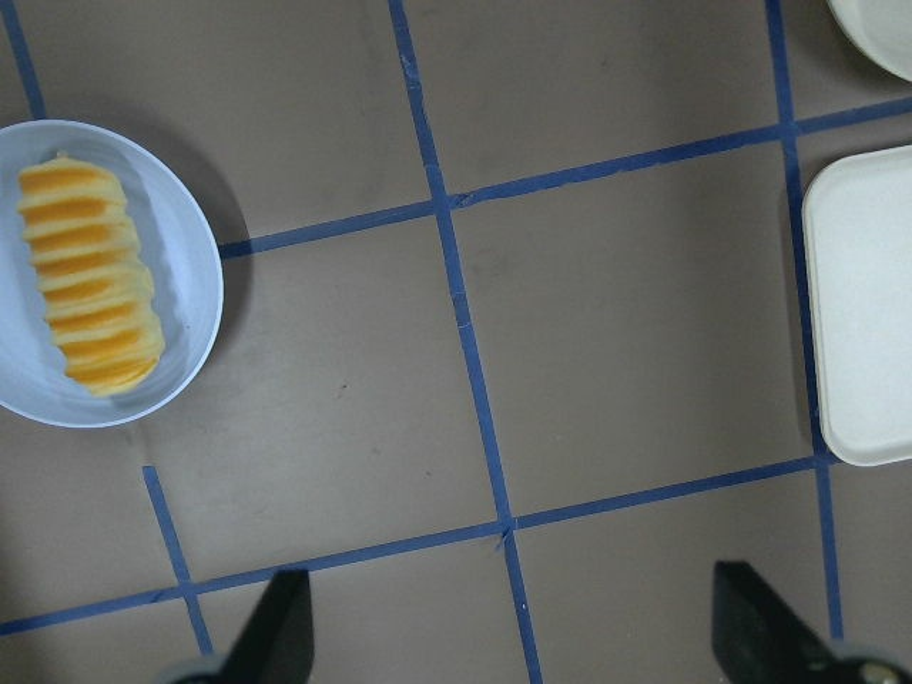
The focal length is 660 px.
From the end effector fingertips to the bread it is 36.0 cm.
